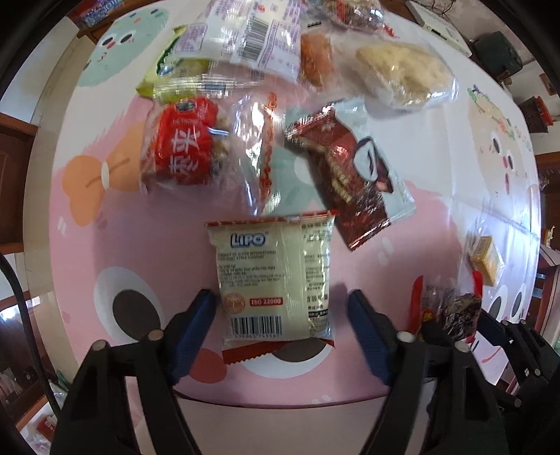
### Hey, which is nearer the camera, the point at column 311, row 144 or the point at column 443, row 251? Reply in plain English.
Between the point at column 311, row 144 and the point at column 443, row 251, the one closer to the camera is the point at column 311, row 144.

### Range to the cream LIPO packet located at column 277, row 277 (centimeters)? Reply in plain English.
The camera sees the cream LIPO packet located at column 277, row 277 at a depth of 9 cm.

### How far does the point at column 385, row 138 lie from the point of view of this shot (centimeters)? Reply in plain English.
Relative to the camera, the point at column 385, row 138 sits at a depth of 10 cm.

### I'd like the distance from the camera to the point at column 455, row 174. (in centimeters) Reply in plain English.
By my estimate, the point at column 455, row 174 is 11 cm from the camera.

